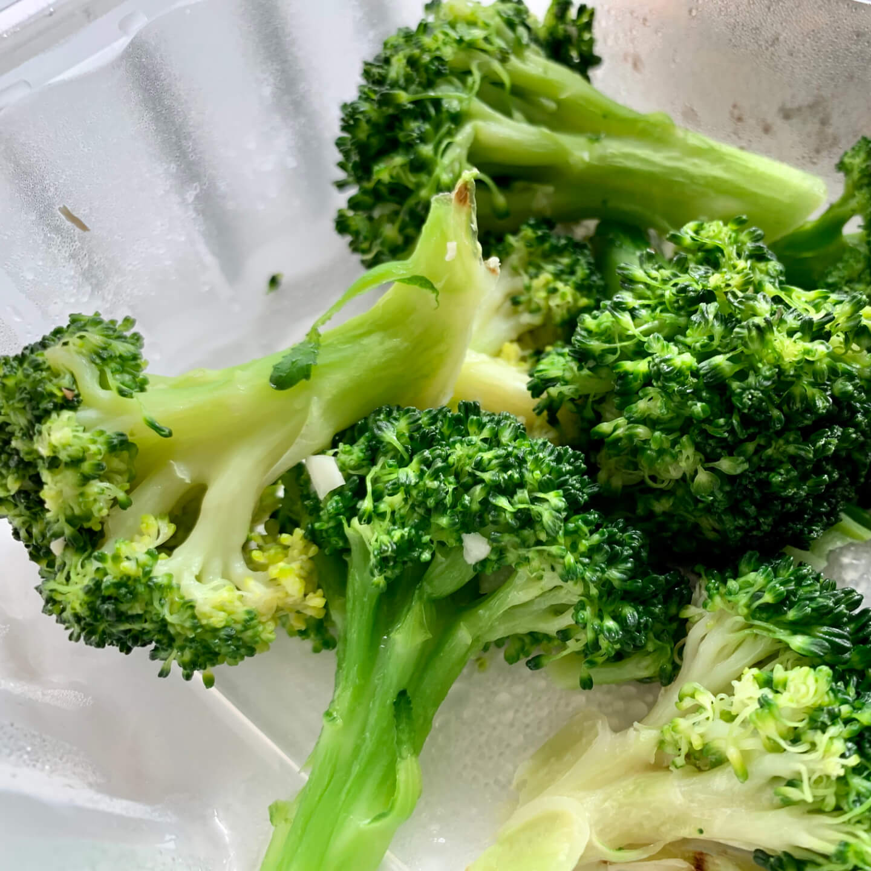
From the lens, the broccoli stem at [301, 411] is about 6.3 inches away.
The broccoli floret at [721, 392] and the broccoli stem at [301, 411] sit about 2.1 inches from each other.
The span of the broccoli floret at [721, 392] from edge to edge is 1.5 inches.
